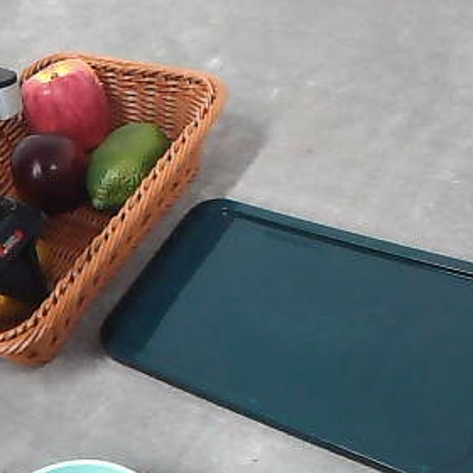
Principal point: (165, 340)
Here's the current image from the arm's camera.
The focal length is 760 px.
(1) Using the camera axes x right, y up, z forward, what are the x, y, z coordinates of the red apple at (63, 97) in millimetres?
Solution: (-80, 190, 593)
